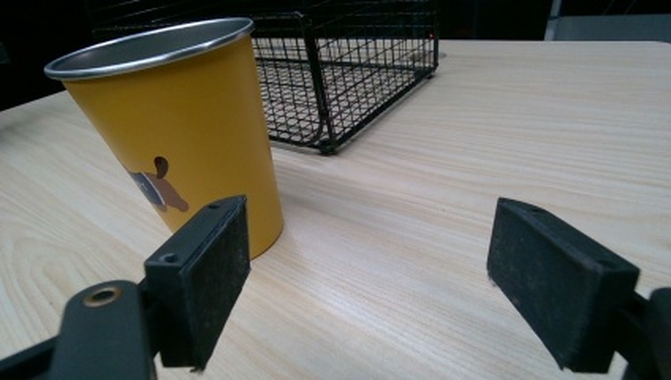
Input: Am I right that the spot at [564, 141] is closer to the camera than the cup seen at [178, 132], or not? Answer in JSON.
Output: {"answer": false}
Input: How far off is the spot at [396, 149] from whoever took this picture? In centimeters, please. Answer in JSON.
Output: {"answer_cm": 26.7}
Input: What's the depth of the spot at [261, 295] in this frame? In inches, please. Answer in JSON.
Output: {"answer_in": 6.7}
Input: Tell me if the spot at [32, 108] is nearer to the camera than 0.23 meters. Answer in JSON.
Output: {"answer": false}
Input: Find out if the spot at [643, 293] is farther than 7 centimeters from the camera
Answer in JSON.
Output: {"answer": true}
